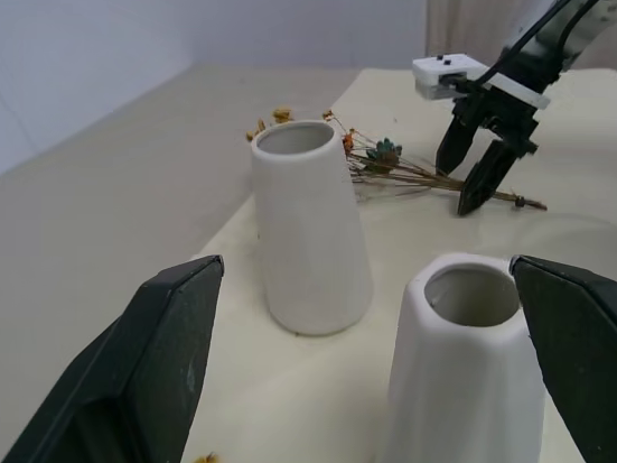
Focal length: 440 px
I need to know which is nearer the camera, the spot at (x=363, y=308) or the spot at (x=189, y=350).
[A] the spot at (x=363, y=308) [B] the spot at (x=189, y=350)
[B]
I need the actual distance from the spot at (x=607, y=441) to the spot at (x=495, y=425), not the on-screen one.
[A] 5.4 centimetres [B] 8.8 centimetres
[B]
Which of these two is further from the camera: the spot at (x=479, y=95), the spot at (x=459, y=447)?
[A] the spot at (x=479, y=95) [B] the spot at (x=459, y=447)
[A]
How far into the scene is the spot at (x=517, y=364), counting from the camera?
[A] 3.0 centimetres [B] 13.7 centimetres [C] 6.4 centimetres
[B]
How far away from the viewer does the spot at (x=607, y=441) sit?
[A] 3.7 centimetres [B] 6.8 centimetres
[B]
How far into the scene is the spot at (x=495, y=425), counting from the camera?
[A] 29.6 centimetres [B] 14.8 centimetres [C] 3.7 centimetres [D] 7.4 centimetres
[B]
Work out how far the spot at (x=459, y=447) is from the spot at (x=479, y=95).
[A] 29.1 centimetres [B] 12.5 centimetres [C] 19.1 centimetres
[A]
